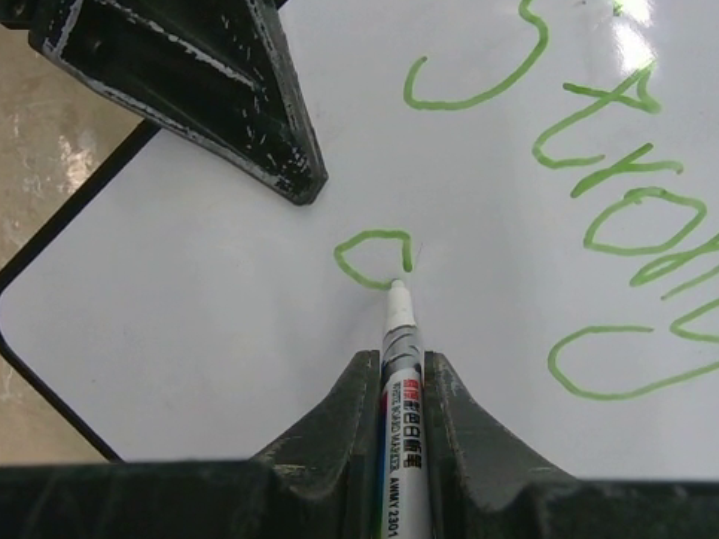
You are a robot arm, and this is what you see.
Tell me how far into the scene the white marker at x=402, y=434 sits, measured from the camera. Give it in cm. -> about 11.2 cm
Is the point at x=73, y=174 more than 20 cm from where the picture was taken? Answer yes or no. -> yes
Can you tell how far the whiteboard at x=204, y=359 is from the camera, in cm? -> about 22.0 cm
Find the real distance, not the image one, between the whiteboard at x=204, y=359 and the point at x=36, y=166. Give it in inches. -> about 6.4 in
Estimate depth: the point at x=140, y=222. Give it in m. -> about 0.209 m
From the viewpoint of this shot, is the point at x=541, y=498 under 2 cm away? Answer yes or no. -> no
